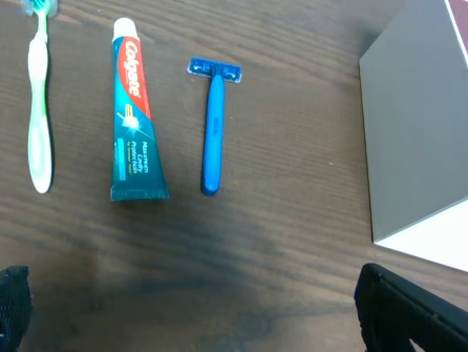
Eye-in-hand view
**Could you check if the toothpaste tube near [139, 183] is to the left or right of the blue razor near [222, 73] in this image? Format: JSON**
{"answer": "left"}

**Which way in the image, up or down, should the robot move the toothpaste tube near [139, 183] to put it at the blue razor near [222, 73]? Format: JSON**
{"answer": "up"}

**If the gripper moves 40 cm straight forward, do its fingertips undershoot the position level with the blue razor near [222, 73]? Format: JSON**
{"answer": false}

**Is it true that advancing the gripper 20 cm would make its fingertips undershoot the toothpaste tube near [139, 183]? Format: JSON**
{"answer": false}

